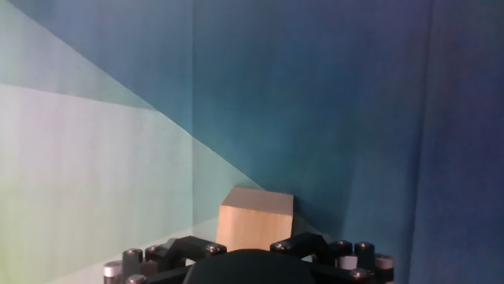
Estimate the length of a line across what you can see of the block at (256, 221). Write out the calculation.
True size ≈ 5.6 cm
Opposite edges: (219, 217), (291, 226)
Size in the image = √((291 − 219)² + (226 − 217)²) = 73 px
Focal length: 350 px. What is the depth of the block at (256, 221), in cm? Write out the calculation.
Depth = focal length × true size / size in the image = 350 × 5.6 / 73 = 26.8 cm
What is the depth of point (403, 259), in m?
0.321
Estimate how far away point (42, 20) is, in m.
0.327
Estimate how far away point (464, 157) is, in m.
0.305
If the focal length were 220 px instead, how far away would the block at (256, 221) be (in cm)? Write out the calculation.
Depth = focal length × true size / size in the image = 220 × 5.6 / 73 = 16.9 cm
